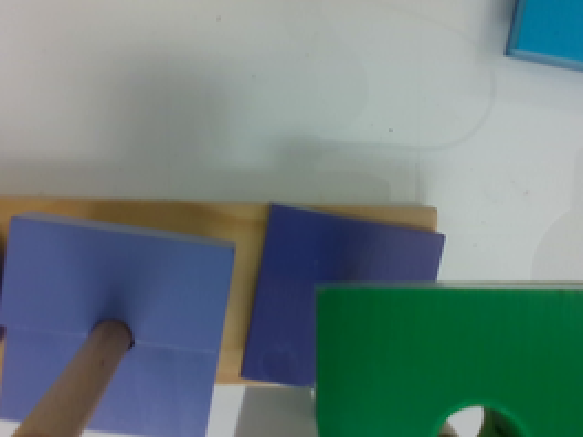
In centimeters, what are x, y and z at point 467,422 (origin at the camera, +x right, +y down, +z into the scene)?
(8.9, 10.3, 34.2)

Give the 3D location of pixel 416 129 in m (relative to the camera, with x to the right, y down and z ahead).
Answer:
(0.060, -0.043, 0.327)

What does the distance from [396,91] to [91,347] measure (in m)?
0.190

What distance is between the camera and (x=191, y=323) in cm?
24.1

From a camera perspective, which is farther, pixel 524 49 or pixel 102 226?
pixel 524 49

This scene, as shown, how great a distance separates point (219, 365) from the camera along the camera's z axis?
31.1 cm

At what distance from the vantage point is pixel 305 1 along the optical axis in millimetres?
318

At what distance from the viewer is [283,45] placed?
320mm

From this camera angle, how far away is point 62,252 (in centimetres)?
23.4

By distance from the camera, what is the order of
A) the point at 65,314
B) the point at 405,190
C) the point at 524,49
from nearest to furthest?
the point at 65,314
the point at 524,49
the point at 405,190

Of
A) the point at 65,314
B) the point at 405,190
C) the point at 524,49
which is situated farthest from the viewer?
the point at 405,190

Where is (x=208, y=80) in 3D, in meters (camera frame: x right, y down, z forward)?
(-0.039, -0.065, 0.319)

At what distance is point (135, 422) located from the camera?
0.252 m

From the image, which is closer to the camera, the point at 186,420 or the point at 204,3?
the point at 186,420

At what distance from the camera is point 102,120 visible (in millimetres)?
317

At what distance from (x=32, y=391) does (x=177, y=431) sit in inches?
2.14

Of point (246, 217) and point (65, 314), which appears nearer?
point (65, 314)

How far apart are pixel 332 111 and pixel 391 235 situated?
0.069 meters

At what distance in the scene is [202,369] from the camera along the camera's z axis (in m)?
0.248

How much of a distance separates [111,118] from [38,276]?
0.107m

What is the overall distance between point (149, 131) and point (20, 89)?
6.0cm

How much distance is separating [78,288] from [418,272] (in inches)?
5.67

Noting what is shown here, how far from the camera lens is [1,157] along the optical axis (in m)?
0.316
